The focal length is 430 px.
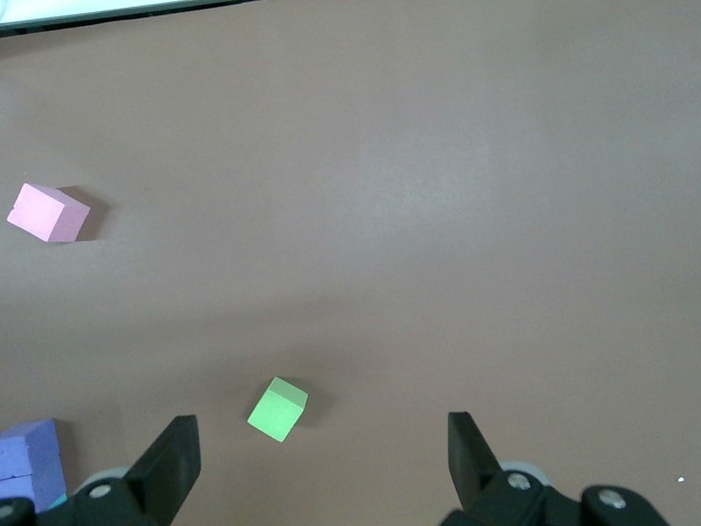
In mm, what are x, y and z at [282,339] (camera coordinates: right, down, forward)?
(-110, 116, 659)

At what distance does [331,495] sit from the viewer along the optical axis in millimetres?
675

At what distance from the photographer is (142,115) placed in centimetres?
63.9

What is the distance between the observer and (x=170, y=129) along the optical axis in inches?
25.22

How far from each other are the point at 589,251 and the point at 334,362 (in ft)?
1.406

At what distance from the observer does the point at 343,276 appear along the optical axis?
0.653m

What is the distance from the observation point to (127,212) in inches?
25.54

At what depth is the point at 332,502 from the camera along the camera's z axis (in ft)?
2.216

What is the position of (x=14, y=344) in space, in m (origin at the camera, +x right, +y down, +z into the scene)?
(-0.533, 0.126, 0.662)

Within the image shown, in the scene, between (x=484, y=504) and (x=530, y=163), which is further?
(x=530, y=163)

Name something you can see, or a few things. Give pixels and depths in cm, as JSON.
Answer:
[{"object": "green cube", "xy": [277, 409], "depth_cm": 61.1}]

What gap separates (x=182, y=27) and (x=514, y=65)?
1.644ft

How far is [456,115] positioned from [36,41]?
64.2 centimetres

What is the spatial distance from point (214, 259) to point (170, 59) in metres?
0.307

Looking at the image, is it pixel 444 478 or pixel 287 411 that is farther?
pixel 444 478

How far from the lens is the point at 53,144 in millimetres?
643

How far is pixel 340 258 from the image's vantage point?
2.135 ft

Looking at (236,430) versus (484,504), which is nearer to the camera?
(484,504)
